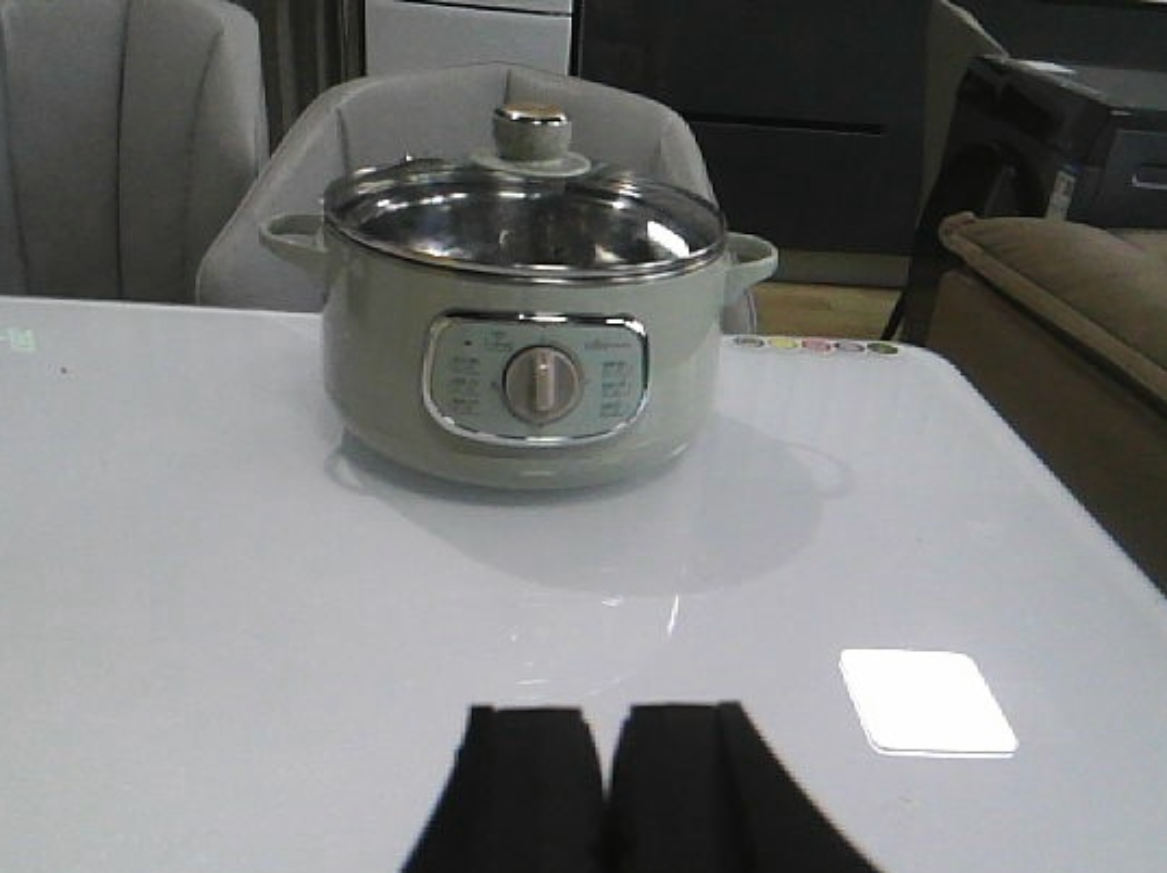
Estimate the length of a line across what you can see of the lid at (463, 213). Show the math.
Actual size ~ 23.6 cm
Edges: (324, 213), (720, 213)
Size in the image = 720 - 324 = 396 px
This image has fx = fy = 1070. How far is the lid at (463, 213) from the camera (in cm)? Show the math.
Depth = focal length * actual size / size in the image = 1070 * 23.6 / 396 = 63.8 cm
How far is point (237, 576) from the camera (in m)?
0.538
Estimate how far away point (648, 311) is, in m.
0.573
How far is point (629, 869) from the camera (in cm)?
8.8
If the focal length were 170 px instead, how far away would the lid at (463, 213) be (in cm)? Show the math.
Depth = focal length * actual size / size in the image = 170 * 23.6 / 396 = 10.1 cm
